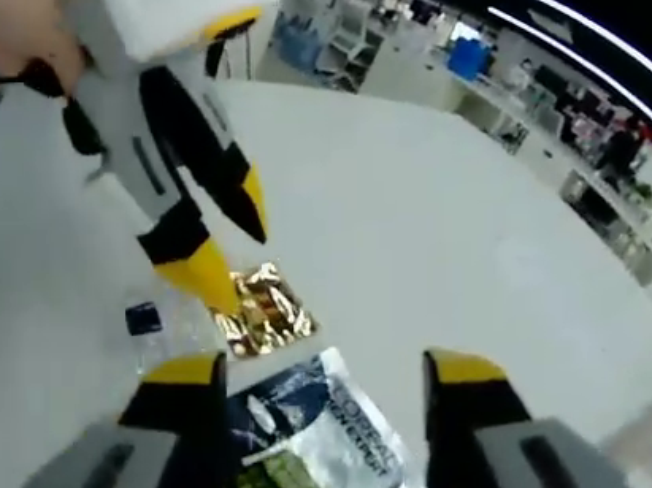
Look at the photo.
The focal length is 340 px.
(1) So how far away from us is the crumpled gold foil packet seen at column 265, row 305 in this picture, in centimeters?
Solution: The crumpled gold foil packet seen at column 265, row 305 sits about 22.9 centimeters away.
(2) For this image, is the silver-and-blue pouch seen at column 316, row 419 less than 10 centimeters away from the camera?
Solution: no
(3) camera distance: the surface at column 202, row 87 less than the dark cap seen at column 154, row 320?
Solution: yes
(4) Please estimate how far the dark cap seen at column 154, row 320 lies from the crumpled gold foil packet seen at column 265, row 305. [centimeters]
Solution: Just about 7.8 centimeters.
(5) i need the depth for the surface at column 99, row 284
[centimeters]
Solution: Its depth is about 18.4 centimeters.
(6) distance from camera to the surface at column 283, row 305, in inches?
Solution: Approximately 9.2 inches.
